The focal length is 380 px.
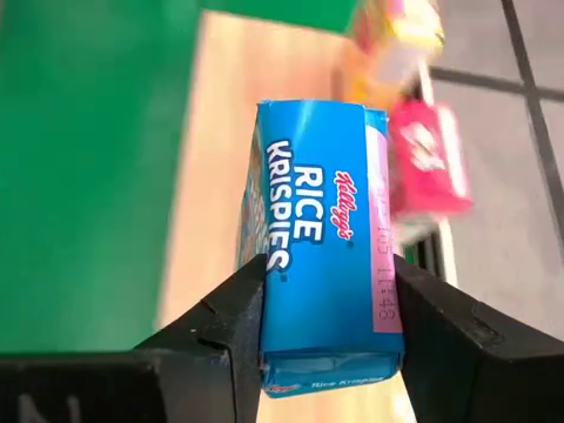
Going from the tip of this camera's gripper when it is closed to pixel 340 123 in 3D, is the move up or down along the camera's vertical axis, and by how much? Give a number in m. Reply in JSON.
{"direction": "up", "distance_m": 0.041}

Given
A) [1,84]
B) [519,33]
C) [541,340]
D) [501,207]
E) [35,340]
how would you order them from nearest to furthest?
[541,340], [35,340], [1,84], [501,207], [519,33]

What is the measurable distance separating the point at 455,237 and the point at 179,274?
1.233 metres

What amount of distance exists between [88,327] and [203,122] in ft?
0.642

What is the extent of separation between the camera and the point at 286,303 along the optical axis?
83 mm

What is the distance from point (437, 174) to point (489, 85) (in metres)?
1.708

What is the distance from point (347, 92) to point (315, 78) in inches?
2.34

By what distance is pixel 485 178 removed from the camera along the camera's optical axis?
1432 millimetres

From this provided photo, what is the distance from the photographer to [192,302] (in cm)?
29.1

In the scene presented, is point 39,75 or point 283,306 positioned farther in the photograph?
point 39,75

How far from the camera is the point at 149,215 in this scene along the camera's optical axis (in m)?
0.353

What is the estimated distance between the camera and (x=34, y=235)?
1.085 feet

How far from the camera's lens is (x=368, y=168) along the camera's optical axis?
0.319 ft

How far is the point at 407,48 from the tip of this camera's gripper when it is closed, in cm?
22.4

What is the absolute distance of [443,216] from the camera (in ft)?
0.768

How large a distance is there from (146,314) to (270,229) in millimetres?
269

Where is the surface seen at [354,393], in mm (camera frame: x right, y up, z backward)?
(55, -137, -285)

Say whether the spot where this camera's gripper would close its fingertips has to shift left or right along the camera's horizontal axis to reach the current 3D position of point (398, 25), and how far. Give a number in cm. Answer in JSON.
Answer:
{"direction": "right", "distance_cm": 6.5}

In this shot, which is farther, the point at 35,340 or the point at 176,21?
the point at 176,21

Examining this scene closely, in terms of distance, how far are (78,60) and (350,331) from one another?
0.428 m

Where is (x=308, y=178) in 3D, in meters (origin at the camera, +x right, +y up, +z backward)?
(0.007, 0.008, -0.094)

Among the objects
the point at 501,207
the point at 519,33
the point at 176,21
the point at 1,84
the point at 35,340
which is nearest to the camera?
the point at 35,340

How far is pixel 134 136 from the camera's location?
0.378 m

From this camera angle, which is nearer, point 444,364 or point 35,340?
point 444,364

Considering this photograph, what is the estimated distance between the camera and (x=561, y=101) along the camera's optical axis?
1.652 meters

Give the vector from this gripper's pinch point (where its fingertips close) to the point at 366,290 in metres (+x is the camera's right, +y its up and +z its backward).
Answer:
(0.003, 0.000, 0.022)

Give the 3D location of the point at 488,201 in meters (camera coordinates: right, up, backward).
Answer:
(0.778, 0.038, -1.395)
